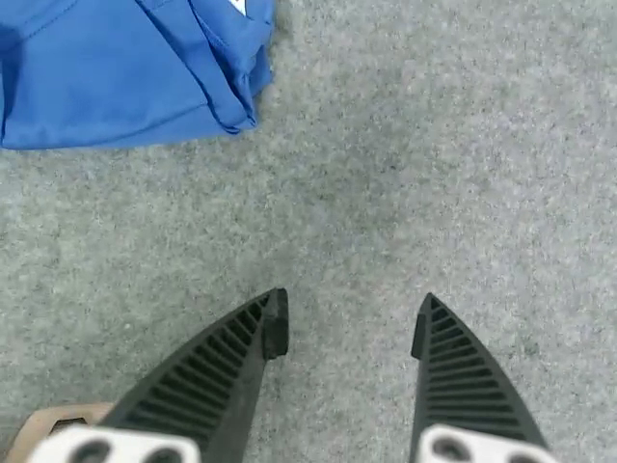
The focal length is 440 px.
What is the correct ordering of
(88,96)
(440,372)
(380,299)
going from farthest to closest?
(380,299) → (88,96) → (440,372)

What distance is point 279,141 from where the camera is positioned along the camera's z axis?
27.4 centimetres

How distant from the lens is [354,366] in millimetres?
286

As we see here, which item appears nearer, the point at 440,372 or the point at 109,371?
the point at 440,372

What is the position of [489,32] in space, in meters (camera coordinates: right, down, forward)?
(0.131, -0.140, 0.314)

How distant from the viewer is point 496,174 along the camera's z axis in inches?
12.40

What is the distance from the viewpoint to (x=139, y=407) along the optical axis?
82mm

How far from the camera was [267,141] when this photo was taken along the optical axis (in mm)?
273

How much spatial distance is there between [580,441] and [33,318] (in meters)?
0.39

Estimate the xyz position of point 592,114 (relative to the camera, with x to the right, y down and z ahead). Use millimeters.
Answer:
(221, -88, 338)

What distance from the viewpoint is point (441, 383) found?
9.2cm

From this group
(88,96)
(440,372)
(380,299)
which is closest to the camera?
(440,372)

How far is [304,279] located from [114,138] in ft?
0.45

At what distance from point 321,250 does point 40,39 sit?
0.636 ft

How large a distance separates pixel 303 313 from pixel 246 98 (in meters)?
0.14

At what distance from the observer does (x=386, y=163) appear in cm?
29.3

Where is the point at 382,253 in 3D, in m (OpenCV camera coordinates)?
(0.052, 0.017, 0.292)

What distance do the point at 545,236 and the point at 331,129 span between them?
7.11 inches

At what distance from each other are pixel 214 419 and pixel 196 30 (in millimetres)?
221

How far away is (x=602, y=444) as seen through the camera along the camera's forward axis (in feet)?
1.11

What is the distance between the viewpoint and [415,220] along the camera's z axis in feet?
0.98

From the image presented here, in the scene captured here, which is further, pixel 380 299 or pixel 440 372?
pixel 380 299
